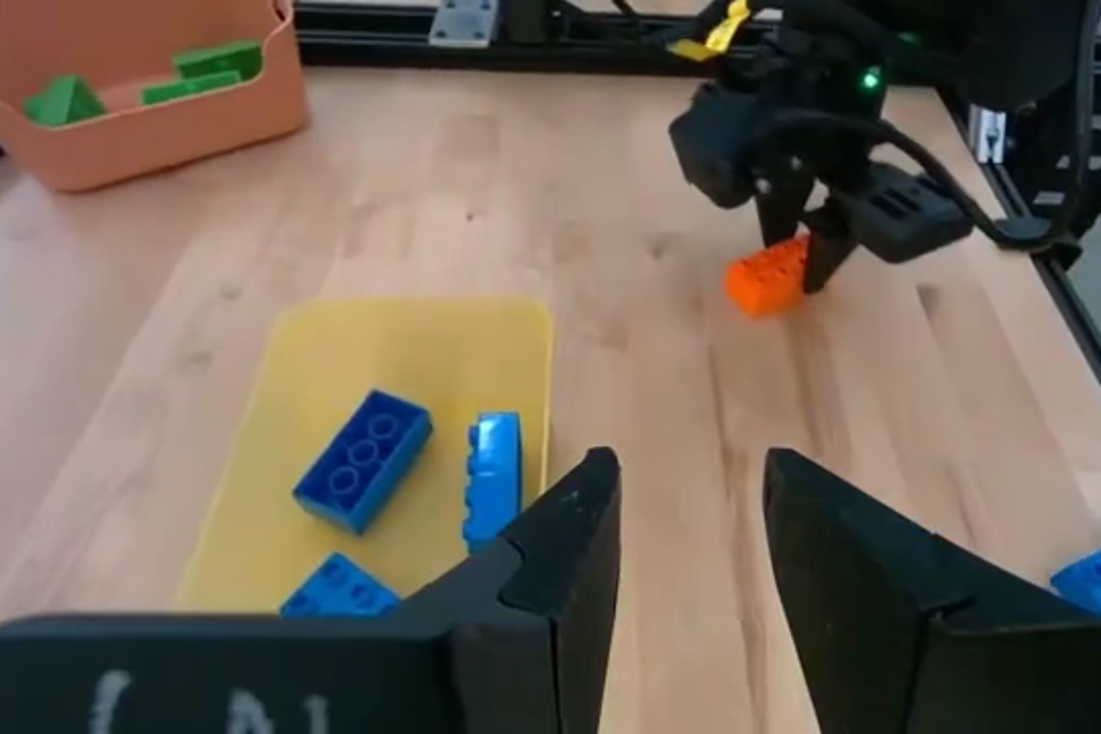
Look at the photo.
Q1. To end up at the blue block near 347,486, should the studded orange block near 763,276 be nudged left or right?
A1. left

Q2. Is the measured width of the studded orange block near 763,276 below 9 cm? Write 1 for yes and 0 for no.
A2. 1

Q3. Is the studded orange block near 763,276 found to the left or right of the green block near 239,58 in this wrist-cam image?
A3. right

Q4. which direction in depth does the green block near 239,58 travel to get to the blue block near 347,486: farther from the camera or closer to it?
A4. closer

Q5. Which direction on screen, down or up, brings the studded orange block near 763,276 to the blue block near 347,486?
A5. down

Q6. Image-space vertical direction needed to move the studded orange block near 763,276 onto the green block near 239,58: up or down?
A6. up

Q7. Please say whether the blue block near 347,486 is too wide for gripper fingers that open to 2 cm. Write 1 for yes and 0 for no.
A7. 1

